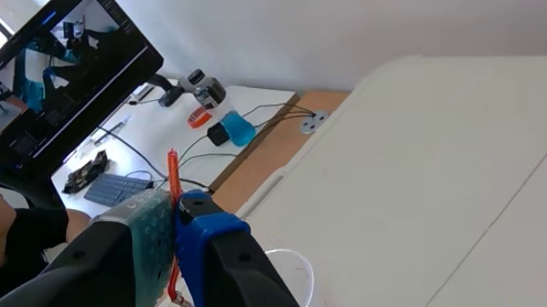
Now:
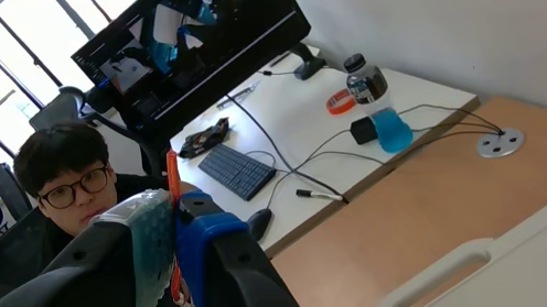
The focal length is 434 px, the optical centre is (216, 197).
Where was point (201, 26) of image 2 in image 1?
[65, 67]
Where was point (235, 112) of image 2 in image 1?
[111, 145]
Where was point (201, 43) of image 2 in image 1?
[67, 82]
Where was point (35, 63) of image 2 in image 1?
out of view
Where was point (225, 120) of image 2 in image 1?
[103, 152]
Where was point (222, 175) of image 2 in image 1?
[106, 198]
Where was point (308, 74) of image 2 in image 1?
[170, 101]
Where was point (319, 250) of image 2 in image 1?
hidden
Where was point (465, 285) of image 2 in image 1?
[273, 194]
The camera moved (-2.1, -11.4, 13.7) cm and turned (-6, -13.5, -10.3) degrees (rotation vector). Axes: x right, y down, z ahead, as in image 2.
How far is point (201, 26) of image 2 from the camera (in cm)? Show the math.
Match in image 1: (65, 67)
Lens distortion: small
With the camera's turn undone = (65, 67) rotated by (6, 13.5, 10.3) degrees = (198, 7)
Disparity in y = 7 − 26 = -19 px
Pixels from centre = 7 − 197 = -190 px
Depth = (focal length × move down − pixels from centre × move ahead) / disparity = (434 × (-11.4) − (-190) × 13.7) / (-19) = (-4947.6 − (-2603)) / (-19) = -2344.6 / (-19) = 123.4 cm
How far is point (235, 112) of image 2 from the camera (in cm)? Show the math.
Match in image 1: (111, 145)
Lens distortion: small
With the camera's turn undone = (111, 145) rotated by (6, 13.5, 10.3) degrees = (229, 91)
Disparity in y = 91 − 112 = -21 px
Pixels from centre = 91 − 197 = -106 px
Depth = (focal length × move down − pixels from centre × move ahead) / disparity = (434 × (-11.4) − (-106) × 13.7) / (-21) = (-4947.6 − (-1452.2)) / (-21) = -3495.4 / (-21) = 166.4 cm
